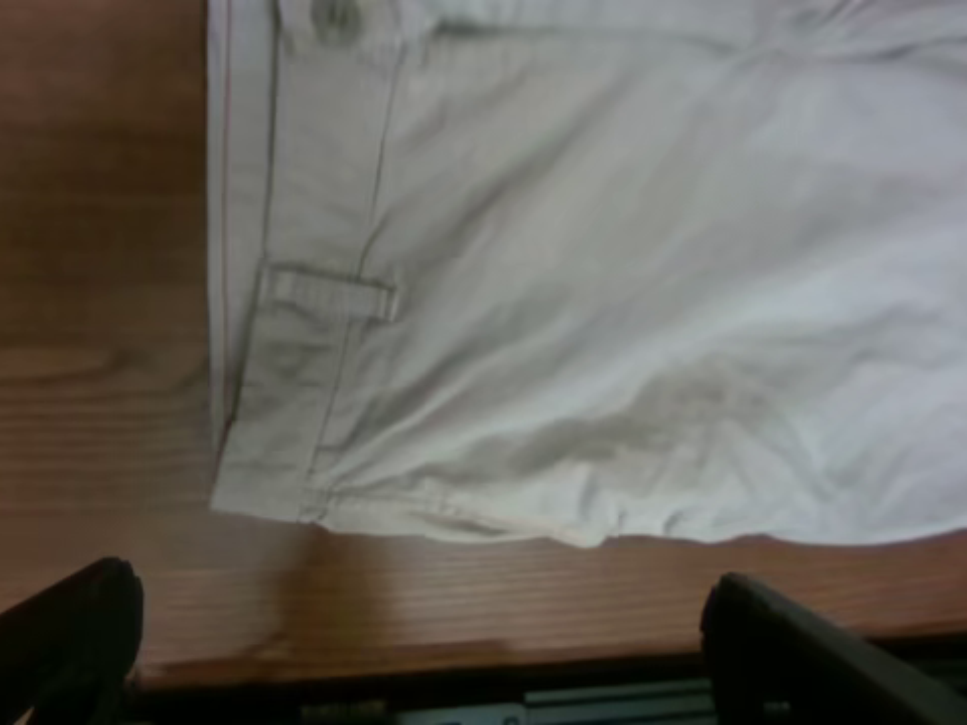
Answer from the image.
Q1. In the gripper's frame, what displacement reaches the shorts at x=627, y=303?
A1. right: 9.1 cm, down: 3.3 cm, forward: 20.7 cm

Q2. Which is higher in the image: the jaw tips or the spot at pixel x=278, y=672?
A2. the jaw tips

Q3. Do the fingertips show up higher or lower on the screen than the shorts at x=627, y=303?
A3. lower

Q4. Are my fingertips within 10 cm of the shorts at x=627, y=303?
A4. no

